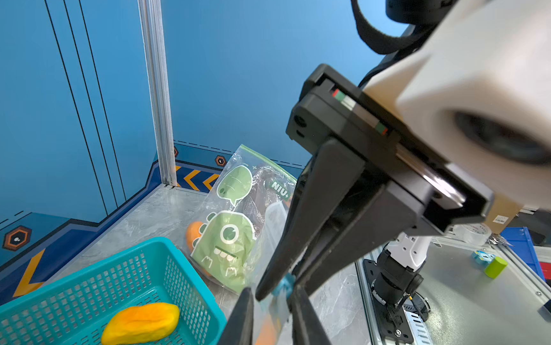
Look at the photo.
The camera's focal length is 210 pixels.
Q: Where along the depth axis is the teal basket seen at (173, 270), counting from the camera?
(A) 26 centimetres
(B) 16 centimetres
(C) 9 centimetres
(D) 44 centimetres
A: D
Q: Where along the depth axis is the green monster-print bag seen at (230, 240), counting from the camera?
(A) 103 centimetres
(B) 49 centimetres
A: B
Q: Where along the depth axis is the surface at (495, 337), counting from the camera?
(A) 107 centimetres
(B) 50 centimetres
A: B
